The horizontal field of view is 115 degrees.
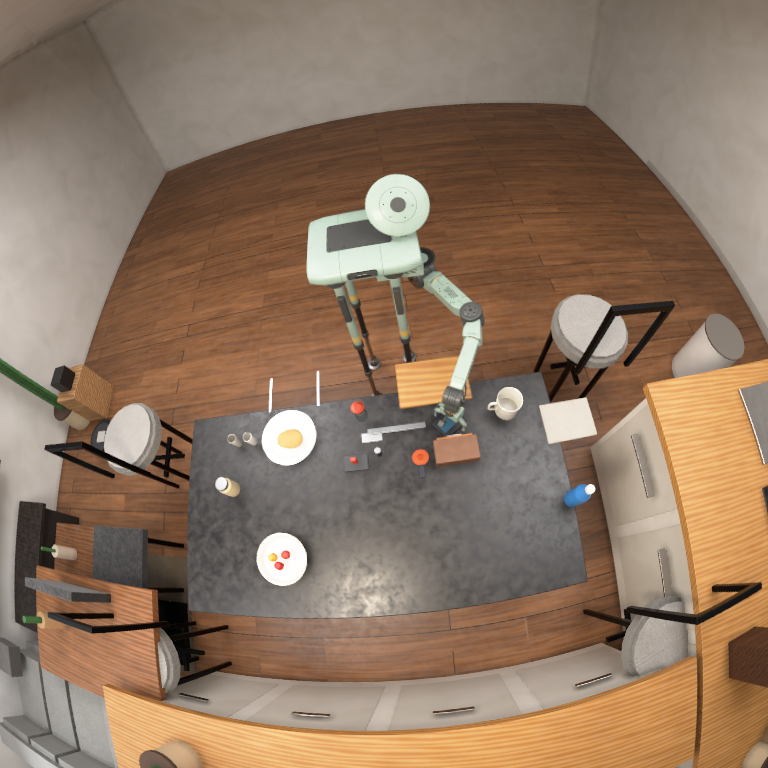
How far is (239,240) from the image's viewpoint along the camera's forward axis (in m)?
3.571

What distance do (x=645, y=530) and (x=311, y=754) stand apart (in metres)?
1.825

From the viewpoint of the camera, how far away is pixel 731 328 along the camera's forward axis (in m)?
1.853

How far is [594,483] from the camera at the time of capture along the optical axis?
2110 millimetres

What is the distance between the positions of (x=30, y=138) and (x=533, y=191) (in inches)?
209.29

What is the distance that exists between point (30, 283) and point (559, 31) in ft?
23.024

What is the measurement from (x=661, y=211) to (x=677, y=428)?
3.257m

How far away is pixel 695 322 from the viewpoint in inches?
97.77

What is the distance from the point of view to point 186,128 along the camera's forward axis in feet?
13.948

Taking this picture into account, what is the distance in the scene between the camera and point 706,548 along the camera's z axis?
106.6 centimetres

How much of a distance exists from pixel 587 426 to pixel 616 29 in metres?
5.417

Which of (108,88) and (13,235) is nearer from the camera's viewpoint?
(13,235)

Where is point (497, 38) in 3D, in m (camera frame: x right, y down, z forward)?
(1.527, -4.649, 3.480)

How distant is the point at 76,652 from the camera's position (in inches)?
49.65

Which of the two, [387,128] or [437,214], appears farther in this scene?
[387,128]

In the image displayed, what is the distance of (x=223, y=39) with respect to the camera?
3172 mm

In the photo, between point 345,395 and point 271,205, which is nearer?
point 345,395

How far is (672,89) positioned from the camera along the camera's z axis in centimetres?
244.9

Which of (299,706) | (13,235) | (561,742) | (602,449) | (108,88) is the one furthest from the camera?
(108,88)

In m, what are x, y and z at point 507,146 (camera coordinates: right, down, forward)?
(1.482, -2.850, 3.804)

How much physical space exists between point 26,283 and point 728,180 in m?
6.813

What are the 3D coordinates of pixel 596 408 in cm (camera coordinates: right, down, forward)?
(144.7, 16.7, 232.2)

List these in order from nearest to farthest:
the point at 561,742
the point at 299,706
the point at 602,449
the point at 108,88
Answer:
the point at 561,742
the point at 299,706
the point at 602,449
the point at 108,88
